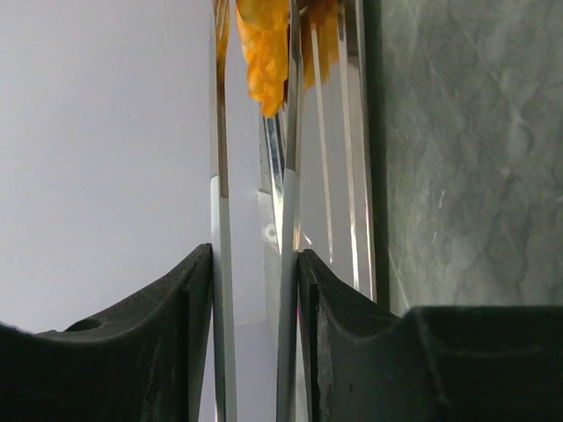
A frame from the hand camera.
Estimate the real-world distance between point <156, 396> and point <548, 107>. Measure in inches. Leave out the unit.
4.1
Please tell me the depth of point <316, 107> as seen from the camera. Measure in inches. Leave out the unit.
9.7
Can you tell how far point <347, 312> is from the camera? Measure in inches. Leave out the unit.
3.2
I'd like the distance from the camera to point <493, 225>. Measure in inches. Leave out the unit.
4.4
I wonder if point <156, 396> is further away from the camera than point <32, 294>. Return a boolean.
false
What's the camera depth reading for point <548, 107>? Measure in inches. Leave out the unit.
3.4
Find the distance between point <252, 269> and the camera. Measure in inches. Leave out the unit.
29.7
